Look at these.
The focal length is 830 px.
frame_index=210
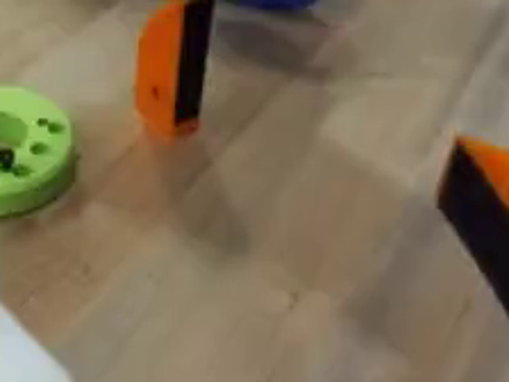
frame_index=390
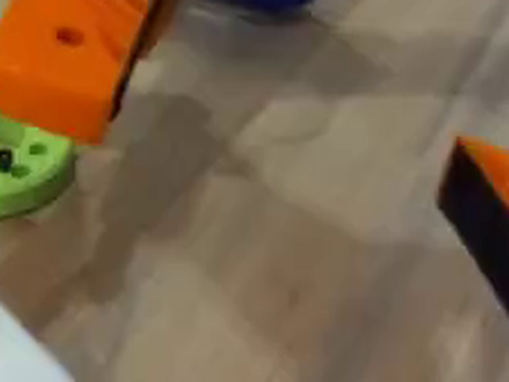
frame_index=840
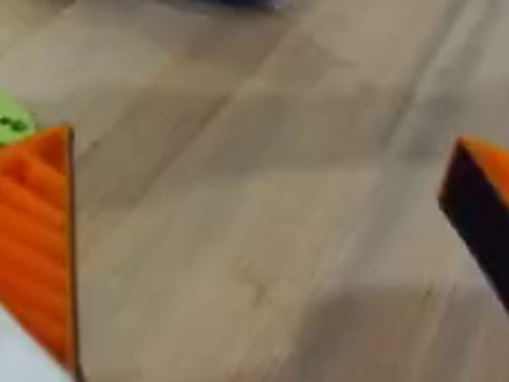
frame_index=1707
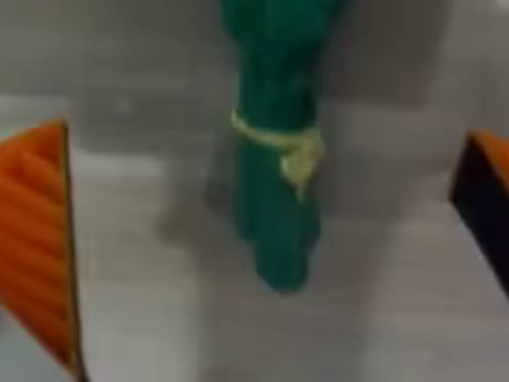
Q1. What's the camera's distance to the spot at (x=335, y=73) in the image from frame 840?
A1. 0.531 meters

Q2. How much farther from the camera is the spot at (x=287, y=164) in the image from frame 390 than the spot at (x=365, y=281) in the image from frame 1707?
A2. 0.177 meters

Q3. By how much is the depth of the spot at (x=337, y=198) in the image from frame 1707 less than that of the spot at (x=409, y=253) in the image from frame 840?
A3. 0.162 meters

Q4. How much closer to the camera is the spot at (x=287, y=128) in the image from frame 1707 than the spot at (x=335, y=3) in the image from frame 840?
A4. 0.379 meters

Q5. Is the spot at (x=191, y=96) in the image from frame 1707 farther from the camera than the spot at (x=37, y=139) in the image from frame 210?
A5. no

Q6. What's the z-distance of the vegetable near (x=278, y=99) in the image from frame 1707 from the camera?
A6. 0.212 meters

